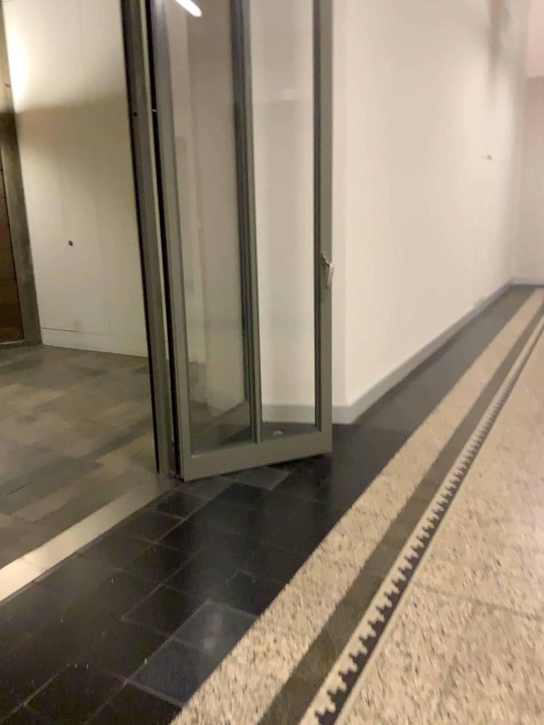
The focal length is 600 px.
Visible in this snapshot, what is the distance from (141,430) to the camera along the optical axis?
3660 mm

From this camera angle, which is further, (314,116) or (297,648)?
(314,116)

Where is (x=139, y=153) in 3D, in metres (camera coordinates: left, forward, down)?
(0.58, 2.65, -0.89)

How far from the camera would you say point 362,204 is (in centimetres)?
377

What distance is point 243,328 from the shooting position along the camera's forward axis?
2.94 meters

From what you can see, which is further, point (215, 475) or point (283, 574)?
point (215, 475)

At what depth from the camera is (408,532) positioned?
243cm

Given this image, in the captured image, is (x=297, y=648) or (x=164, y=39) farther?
(x=164, y=39)

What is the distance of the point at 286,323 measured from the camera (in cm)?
367

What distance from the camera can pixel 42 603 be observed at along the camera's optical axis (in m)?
2.05

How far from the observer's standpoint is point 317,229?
117 inches

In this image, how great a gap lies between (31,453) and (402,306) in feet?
9.17

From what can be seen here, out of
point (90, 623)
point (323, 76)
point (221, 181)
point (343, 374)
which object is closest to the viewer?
point (90, 623)

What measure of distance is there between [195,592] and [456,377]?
120 inches

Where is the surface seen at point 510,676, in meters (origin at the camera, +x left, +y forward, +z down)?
(-0.67, 1.69, 0.90)

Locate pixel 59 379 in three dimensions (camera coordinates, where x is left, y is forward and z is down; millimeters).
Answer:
(1694, 4832, 200)

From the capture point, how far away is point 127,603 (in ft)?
6.68

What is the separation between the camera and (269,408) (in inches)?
147

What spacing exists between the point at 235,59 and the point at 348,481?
6.56 feet

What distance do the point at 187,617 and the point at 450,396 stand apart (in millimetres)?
2668

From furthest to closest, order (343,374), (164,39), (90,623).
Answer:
(343,374) → (164,39) → (90,623)

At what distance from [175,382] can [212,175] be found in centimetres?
132

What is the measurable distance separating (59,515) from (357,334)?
2.14 meters
